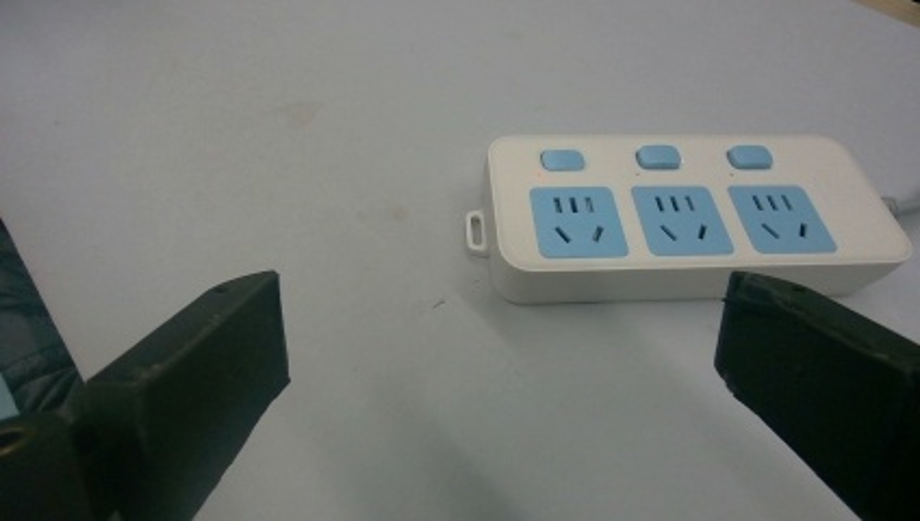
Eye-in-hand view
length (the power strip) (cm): 17.4
